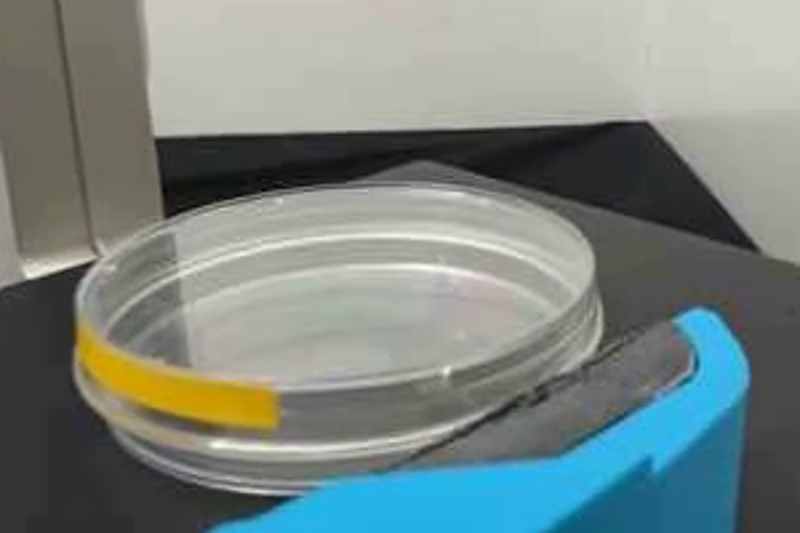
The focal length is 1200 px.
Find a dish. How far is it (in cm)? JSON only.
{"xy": [337, 318], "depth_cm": 22.1}
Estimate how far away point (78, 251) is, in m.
0.304
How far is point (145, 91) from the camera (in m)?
0.309
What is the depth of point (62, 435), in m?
0.195
